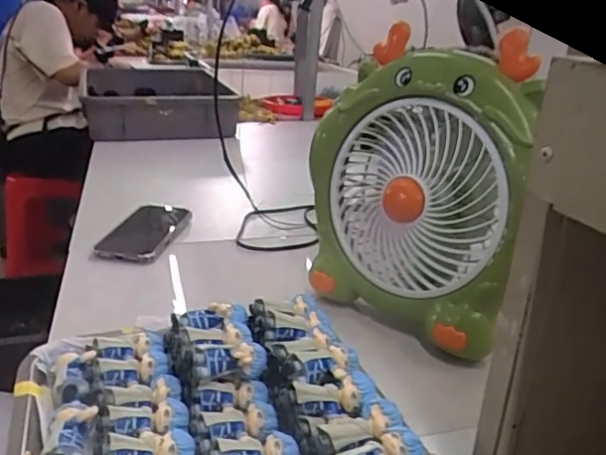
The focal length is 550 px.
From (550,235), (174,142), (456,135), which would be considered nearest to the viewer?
(550,235)

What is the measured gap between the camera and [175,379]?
0.42 metres

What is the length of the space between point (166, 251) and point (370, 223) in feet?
0.92

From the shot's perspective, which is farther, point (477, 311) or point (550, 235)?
point (477, 311)

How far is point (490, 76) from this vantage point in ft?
1.44

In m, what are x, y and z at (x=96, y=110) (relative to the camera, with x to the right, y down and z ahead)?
(-0.454, -0.257, 1.221)

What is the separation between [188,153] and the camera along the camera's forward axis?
1.19 metres

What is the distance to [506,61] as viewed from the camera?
43.1 cm

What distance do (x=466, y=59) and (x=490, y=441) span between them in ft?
0.94

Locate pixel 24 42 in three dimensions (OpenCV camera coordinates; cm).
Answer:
(-84.6, -56.3, 168.5)

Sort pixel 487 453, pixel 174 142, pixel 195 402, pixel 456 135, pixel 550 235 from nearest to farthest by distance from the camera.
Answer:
pixel 550 235 < pixel 487 453 < pixel 195 402 < pixel 456 135 < pixel 174 142

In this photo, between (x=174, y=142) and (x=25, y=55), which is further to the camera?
(x=25, y=55)

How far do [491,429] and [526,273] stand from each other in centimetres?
10.4

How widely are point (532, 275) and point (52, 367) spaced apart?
36.9 centimetres

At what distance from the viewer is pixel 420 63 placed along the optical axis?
0.47 meters

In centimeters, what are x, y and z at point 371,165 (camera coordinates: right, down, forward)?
(6.6, -6.0, 53.6)

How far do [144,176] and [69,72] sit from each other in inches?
31.13

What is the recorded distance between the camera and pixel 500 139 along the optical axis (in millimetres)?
424

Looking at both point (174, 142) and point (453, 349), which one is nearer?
point (453, 349)

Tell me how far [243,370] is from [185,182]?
26.01 inches

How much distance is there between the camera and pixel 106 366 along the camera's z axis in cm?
43.2

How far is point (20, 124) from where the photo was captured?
1.88 m

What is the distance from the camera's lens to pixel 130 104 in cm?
126.2
